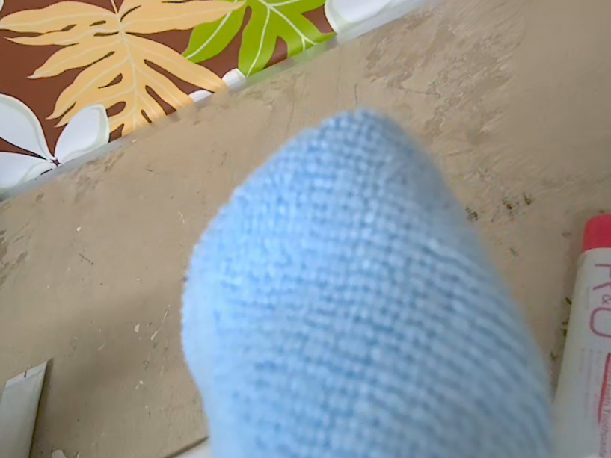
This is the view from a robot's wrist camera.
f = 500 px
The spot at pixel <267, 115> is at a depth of 48.8 centimetres.
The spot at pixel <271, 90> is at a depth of 50.5 centimetres.
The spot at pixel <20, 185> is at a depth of 66.8 centimetres.
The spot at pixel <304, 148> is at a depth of 7.2 centimetres.
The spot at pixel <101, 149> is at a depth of 61.3 centimetres.
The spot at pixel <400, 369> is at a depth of 5.7 centimetres.
